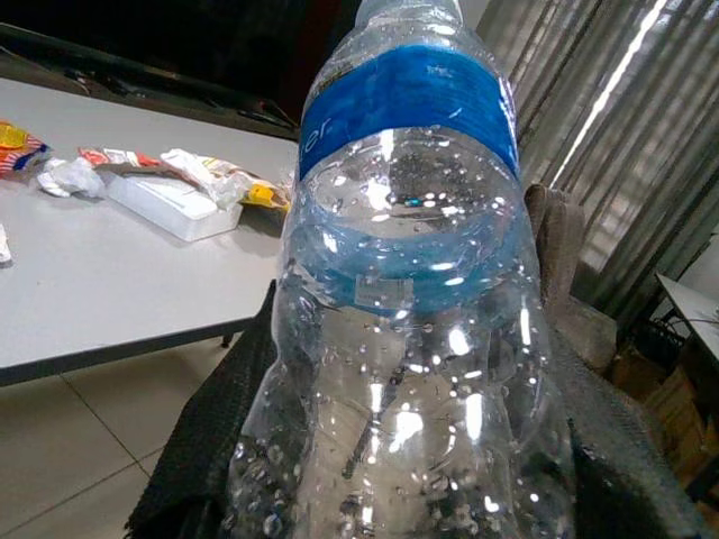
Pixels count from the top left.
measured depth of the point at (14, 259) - 37cm.
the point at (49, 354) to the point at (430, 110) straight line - 32cm.
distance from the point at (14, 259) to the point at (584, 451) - 44cm.
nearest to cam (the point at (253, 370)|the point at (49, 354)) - The point at (253, 370).
